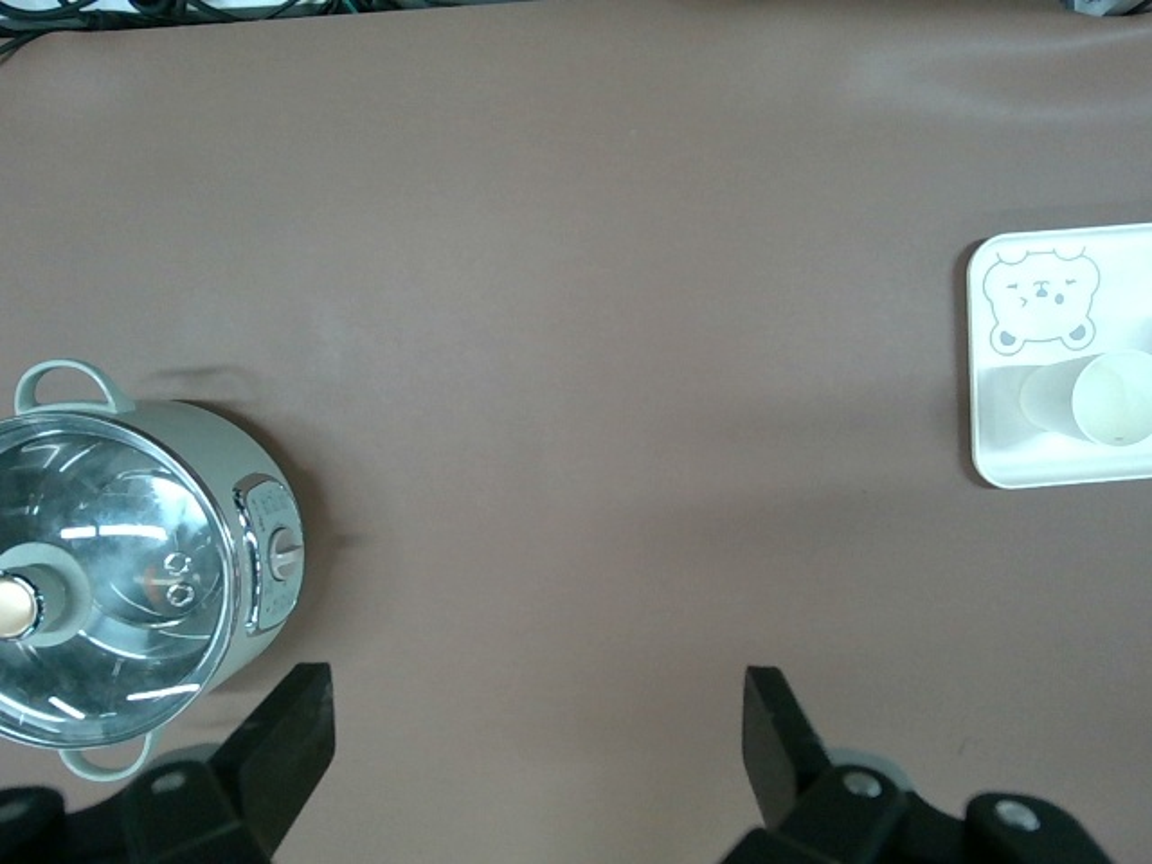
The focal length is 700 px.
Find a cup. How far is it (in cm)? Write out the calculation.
Position in the image: (1111, 396)
Opposite edges: (1086, 359), (1086, 438)
Size in pixels = 438 - 359 = 79 px
True size ~ 6.2 cm
Distance = focal length * true size / size in pixels = 700 * 6.2 / 79 = 54.9 cm
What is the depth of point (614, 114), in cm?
59.7
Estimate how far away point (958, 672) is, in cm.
63.5
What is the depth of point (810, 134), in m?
0.599
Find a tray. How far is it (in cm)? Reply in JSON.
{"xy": [1008, 459], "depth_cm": 61.5}
